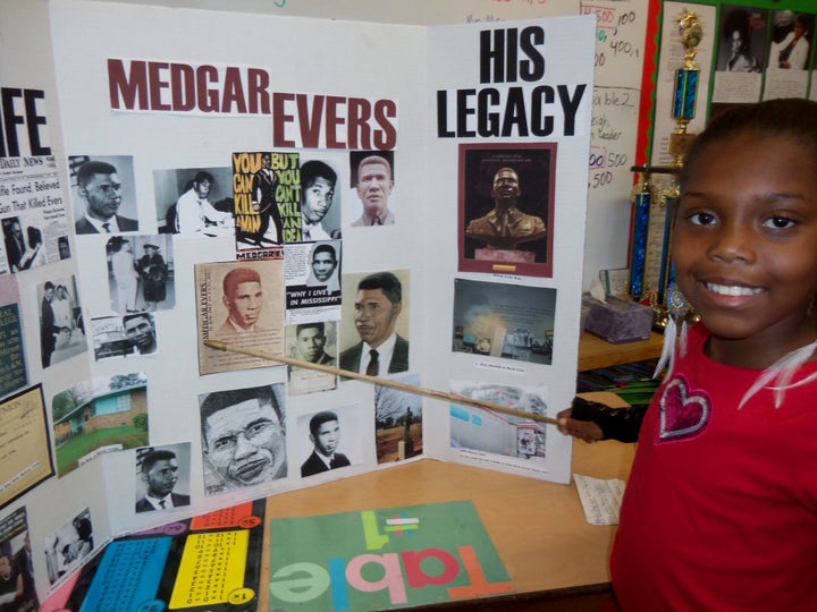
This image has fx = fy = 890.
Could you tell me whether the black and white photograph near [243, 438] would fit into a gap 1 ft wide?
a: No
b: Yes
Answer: b
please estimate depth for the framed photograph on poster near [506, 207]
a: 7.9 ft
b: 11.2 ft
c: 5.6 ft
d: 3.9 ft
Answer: c
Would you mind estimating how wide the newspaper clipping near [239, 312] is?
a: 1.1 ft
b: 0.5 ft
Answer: b
